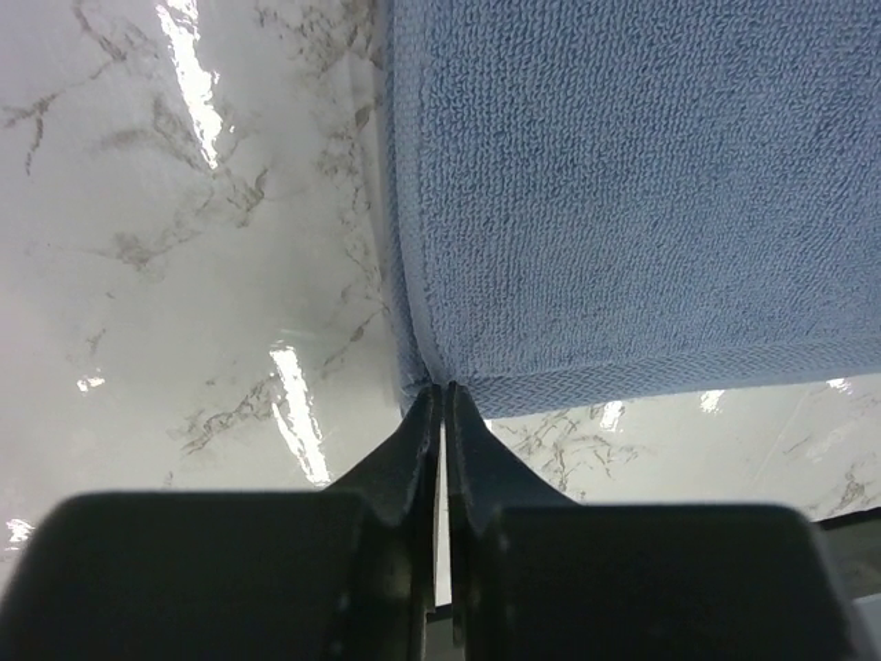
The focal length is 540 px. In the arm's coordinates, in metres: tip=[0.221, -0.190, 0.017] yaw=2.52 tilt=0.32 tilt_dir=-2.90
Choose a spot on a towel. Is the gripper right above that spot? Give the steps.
Towel: at (635, 192)
Where the gripper would land: (437, 383)
Offset right in the image ≈ 0.050 m
Offset up in the image ≈ 0.053 m
Image right, in the arm's axes = (cos(yaw), sin(yaw)) = (cos(2.52), sin(2.52)) = (-0.813, 0.582)
Image up, in the arm's axes = (-sin(yaw), cos(yaw)) = (-0.582, -0.813)
Move = offset right × image right + offset up × image up = 0.050 × (-0.813, 0.582) + 0.053 × (-0.582, -0.813) = (-0.071, -0.014) m
Goal = tip + move = (0.221, -0.190) + (-0.071, -0.014) = (0.150, -0.204) m
Length of the move = √((-0.071)² + (-0.014)²) = 0.072 m
Lined up (within 0.02 m)? 0.072 ≥ 0.02, so no
